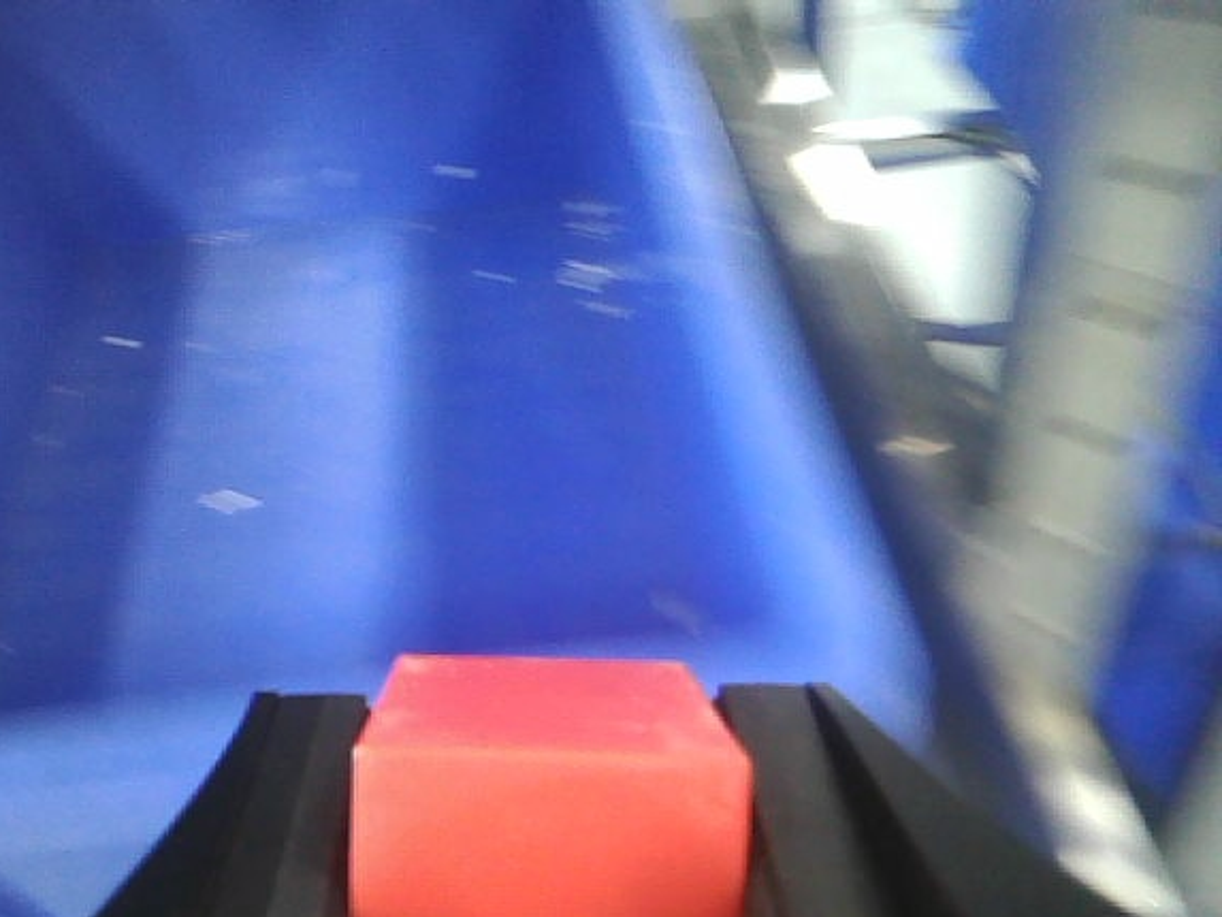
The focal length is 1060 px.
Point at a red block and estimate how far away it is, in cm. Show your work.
Position in the image: (542, 862)
Edge pixels: (350, 840), (751, 840)
Size in the image = 751 - 350 = 401 px
Real size: about 3.4 cm
Depth = focal length * real size / size in the image = 1060 * 3.4 / 401 = 9.0 cm
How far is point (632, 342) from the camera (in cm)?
55.5
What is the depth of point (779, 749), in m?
0.102
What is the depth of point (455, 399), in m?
0.536
